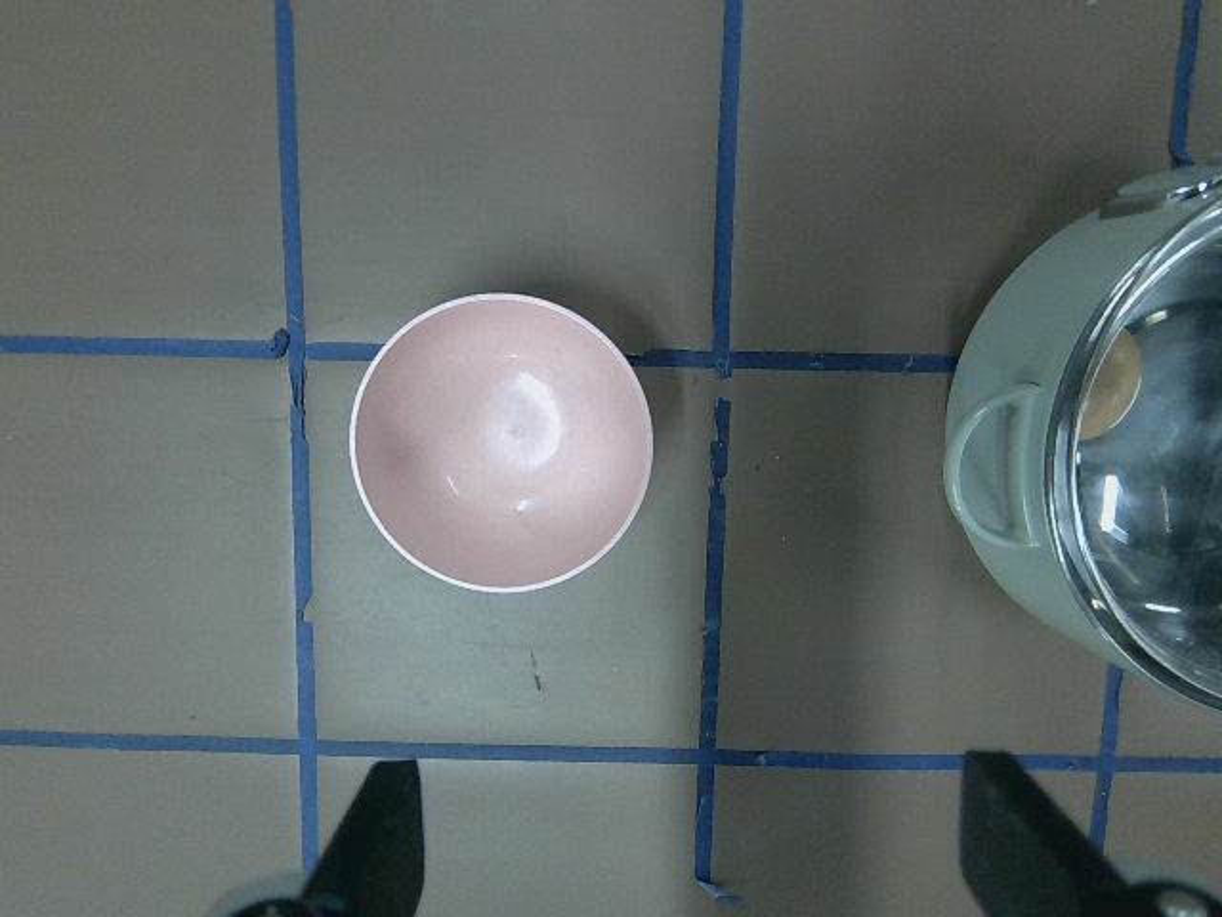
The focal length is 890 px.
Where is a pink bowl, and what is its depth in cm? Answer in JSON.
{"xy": [503, 430], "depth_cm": 49.5}
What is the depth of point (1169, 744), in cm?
52.9
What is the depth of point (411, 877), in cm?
14.1
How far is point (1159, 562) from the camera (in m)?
0.470
